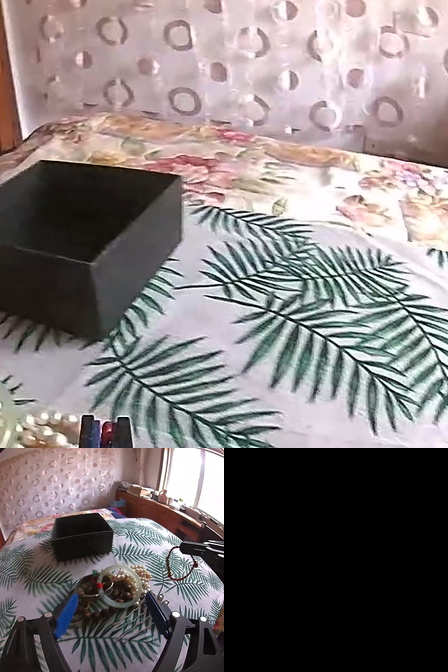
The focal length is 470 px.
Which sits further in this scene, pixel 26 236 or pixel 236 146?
pixel 236 146

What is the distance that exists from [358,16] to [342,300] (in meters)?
1.872

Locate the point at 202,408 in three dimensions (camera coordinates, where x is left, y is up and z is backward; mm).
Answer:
(8, -92, -223)

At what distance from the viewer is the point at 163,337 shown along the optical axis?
0.268 metres

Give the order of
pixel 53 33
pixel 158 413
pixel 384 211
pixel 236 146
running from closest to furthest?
pixel 158 413 → pixel 384 211 → pixel 236 146 → pixel 53 33

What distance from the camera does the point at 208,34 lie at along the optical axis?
78.61 inches

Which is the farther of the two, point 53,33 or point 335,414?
point 53,33

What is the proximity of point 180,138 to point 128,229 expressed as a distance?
121.9 centimetres

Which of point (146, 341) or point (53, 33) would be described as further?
point (53, 33)

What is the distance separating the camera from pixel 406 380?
249 mm

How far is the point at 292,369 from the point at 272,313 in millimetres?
49

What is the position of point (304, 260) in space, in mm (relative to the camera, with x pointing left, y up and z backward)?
(-61, -26, -351)

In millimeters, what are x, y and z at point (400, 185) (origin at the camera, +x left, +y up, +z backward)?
(-501, 124, -1248)

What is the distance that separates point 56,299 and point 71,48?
2.170 meters

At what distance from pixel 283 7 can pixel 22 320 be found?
1.944 metres

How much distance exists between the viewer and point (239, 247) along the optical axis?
36.2cm

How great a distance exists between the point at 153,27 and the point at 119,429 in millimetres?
2158

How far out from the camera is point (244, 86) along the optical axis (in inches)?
82.07

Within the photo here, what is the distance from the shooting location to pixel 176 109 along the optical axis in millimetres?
2187

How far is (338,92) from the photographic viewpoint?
2007 mm

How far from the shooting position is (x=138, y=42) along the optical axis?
206.1 cm

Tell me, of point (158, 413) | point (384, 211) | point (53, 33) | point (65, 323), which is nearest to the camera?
point (158, 413)

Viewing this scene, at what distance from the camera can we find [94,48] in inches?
82.89
